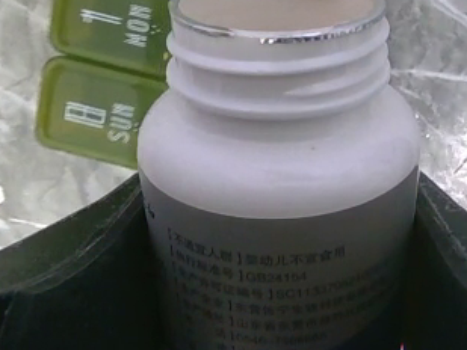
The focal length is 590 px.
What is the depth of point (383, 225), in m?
0.093
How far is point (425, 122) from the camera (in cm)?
19.3
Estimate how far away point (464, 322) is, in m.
0.078
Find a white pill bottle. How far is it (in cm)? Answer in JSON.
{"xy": [280, 139], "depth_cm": 8.6}
